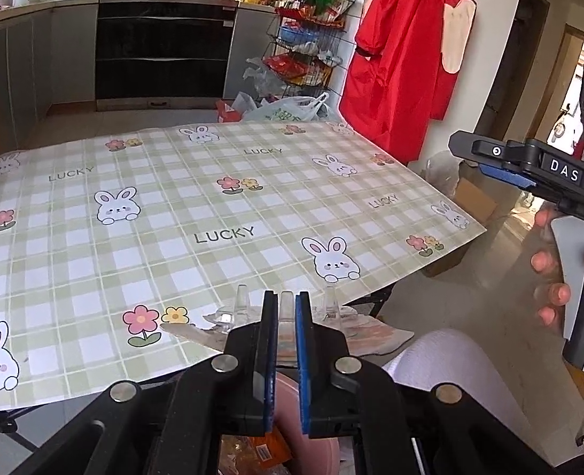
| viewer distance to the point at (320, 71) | 64 in |
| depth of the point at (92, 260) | 15 in |
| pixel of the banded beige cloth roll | Not in view |
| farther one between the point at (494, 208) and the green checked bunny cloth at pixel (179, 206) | The point at (494, 208) |
